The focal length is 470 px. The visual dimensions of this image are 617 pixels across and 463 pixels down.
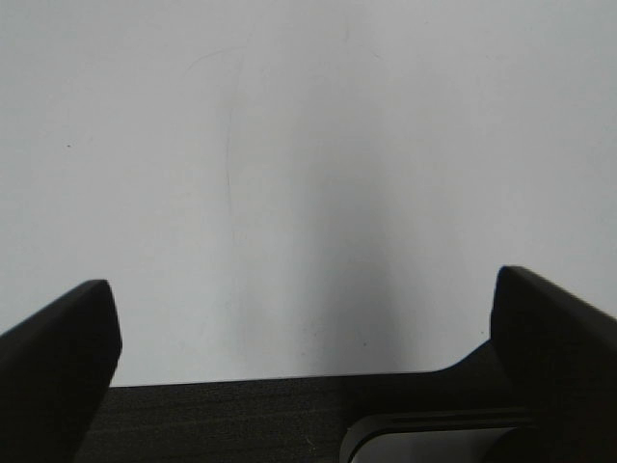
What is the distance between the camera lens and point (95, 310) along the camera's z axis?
11.0cm

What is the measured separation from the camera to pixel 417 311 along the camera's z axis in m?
0.31

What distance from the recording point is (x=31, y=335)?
0.09m

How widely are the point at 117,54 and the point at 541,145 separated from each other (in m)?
0.31

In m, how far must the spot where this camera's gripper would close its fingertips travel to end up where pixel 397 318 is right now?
0.20

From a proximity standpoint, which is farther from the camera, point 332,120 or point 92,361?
point 332,120

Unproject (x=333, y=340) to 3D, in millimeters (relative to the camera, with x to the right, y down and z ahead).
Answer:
(17, 84, 309)

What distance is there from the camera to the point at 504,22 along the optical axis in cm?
35.6

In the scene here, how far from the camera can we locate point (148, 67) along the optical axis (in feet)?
1.14

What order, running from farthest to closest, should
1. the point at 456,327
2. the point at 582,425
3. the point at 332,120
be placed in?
the point at 332,120, the point at 456,327, the point at 582,425

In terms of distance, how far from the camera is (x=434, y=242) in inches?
12.74

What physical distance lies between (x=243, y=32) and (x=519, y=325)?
1.002ft

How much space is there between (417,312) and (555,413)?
219 mm

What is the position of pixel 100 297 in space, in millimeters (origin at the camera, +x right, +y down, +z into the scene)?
(-48, 20, 112)

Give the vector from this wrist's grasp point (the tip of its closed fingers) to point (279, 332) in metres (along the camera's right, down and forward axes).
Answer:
(-0.018, 0.048, 0.189)

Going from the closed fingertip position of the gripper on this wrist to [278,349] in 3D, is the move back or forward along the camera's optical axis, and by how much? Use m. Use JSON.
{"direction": "forward", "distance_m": 0.187}

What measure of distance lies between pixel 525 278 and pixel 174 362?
25.1cm

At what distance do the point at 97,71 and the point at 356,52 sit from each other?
18.8 cm

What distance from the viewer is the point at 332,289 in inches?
12.45

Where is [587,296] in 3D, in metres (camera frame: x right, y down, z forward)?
(0.186, 0.057, 0.318)

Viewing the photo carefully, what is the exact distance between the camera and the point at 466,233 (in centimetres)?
32.5

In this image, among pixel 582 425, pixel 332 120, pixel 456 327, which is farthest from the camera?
pixel 332 120

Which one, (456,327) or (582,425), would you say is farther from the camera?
(456,327)

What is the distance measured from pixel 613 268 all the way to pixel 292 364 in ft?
0.73

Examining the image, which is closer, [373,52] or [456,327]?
[456,327]

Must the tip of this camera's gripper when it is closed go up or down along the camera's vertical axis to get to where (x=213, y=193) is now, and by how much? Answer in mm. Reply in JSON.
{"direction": "up", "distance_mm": 44}

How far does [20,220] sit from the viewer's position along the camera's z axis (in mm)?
324
